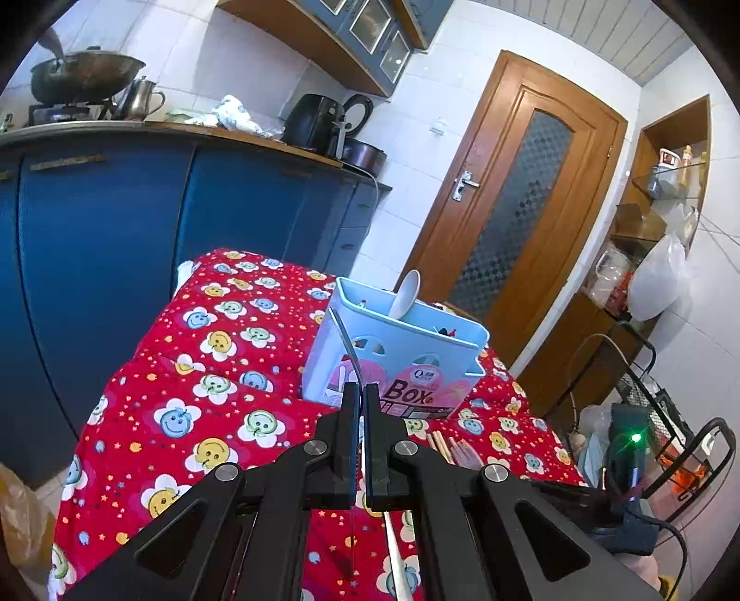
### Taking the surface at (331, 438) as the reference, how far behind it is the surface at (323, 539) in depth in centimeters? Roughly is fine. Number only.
7

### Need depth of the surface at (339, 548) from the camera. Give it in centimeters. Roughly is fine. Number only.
15

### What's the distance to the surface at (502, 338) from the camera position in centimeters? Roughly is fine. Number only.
155

